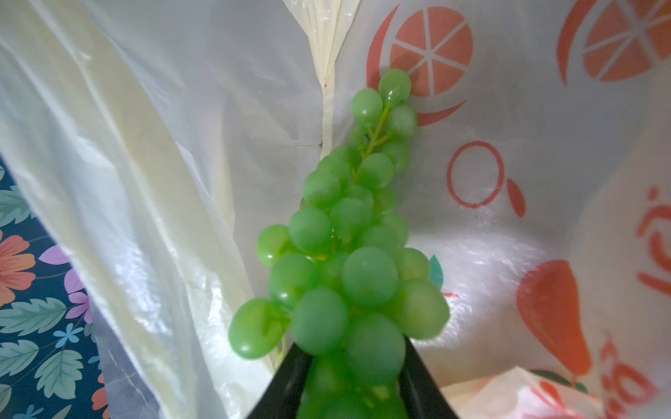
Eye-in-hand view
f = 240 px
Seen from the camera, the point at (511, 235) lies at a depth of 0.129 meters.
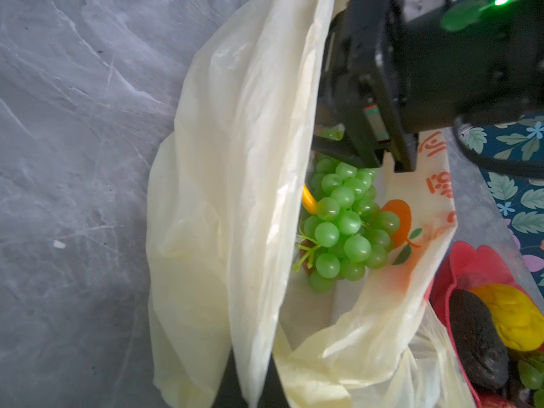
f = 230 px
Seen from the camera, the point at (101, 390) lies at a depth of 0.106 meters.
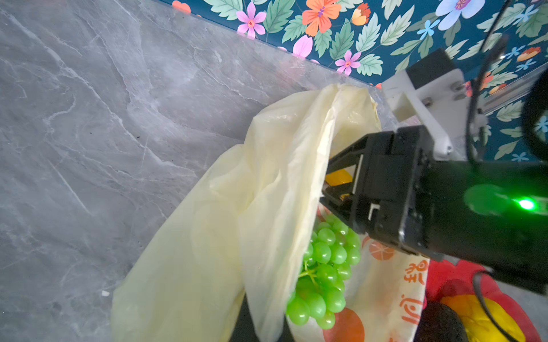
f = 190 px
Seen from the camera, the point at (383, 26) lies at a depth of 0.398 meters.
